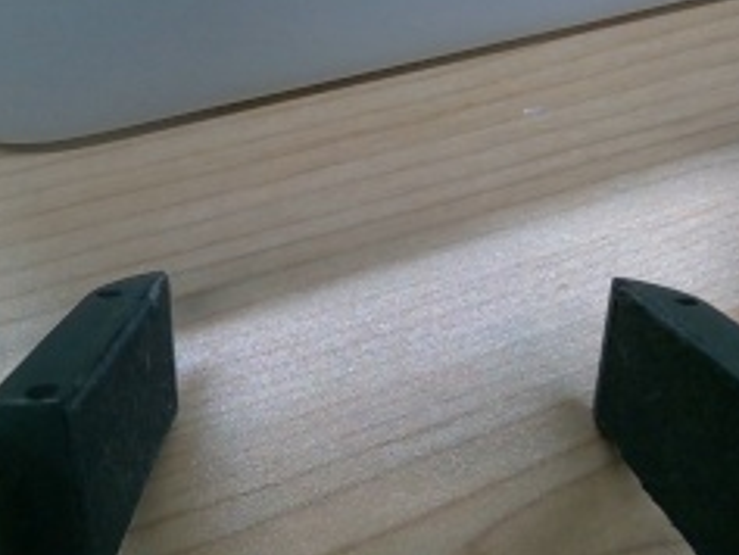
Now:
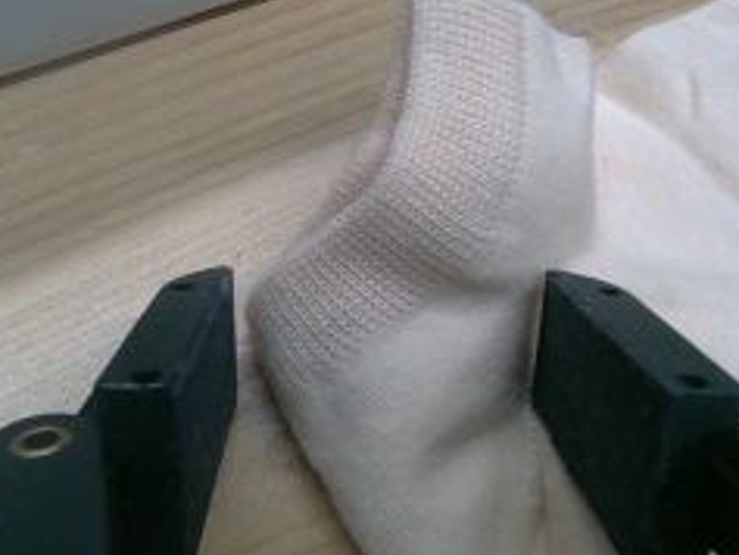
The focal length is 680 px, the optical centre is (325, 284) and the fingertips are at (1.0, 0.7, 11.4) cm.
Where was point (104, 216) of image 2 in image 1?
[614, 180]
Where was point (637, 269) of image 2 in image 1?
out of view
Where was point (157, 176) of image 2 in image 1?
[659, 148]
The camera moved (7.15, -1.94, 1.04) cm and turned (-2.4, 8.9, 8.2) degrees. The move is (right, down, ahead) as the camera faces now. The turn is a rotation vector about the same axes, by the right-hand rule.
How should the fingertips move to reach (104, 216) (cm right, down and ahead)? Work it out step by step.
In image 1: (614, 180)
Lens distortion: small
Corrected for the turn = (614, 180) rotated by (2.4, -8.9, -8.2) degrees = (480, 125)
Shift in x = 480 - 104 = 376 px
Pixels from centre = 480 - 325 = 155 px
Depth = (focal length × move right - pixels from centre × move ahead) / shift = (680 × 7.15 - 155 × 1.04) / 376 = (4862 - 161.2) / 376 = 4700.8 / 376 = 12.5 cm
Right of the camera = (x - centre x) × depth / focal length = (104 - 325) × 12.5 / 680 = -4.1 cm
Down from the camera = (y - centre y) × depth / focal length = (216 - 284) × 12.5 / 680 = -1.2 cm
Offset = (right, down, depth) - fingertips = (-4.1, -1.2, 12.5) - (1.0, 0.7, 11.4) = (-5.1, -1.9, 1.1) cm
Would closing now pinch that exact spot? no
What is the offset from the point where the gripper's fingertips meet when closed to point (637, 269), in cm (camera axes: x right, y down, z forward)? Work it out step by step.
In image 1: out of view, so can't triangulate
Depth ≈ 11.5 cm
Right of the camera = (x - centre x) × depth / focal length = (637 - 325) × 11.5 / 680 = 5.3 cm
Down from the camera = (y - centre y) × depth / focal length = (269 - 284) × 11.5 / 680 = -0.3 cm
Offset = (right, down, depth) - fingertips = (5.3, -0.3, 11.5) - (1.0, 0.7, 11.4) = (4.3, -1.0, 0.1) cm
Would closing now pinch that exact spot? maybe
